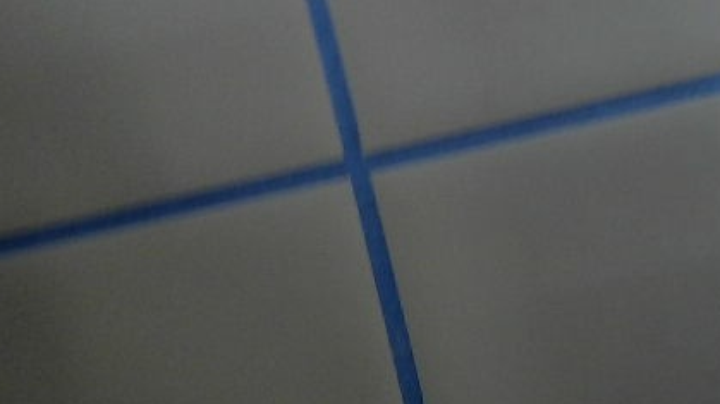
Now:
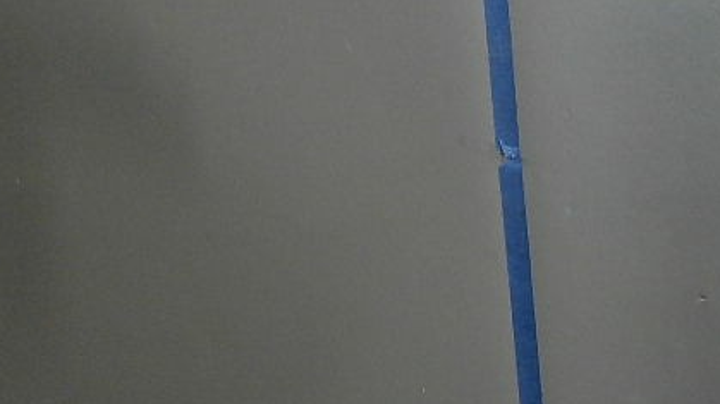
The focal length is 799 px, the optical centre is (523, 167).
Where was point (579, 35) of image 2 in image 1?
[468, 328]
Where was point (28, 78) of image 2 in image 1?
out of view
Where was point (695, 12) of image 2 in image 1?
[564, 294]
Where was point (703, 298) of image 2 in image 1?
out of view
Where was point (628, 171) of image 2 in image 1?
out of view
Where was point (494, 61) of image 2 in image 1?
[398, 360]
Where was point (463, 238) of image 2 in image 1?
out of view
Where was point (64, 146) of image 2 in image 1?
out of view
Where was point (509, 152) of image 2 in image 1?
out of view
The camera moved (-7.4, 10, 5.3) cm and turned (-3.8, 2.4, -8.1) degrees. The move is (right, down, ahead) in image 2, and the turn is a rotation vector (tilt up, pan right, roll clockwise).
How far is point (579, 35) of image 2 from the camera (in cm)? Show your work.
In image 1: (468, 328)
Lens distortion: small
With the camera's turn undone = (468, 328) rotated by (3.8, -2.4, 8.1) degrees = (417, 263)
Disparity in y = 263 - 35 = 228 px
Pixels from centre = 263 - 167 = 96 px
Depth = (focal length × move down - pixels from centre × move ahead) / disparity = (799 × 10 - 96 × 5.3) / 228 = (7990 - 508.8) / 228 = 7481.2 / 228 = 32.8 cm
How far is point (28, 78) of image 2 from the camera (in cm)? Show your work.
In image 1: out of view, so can't triangulate
Depth by eye ≈ 32.5 cm
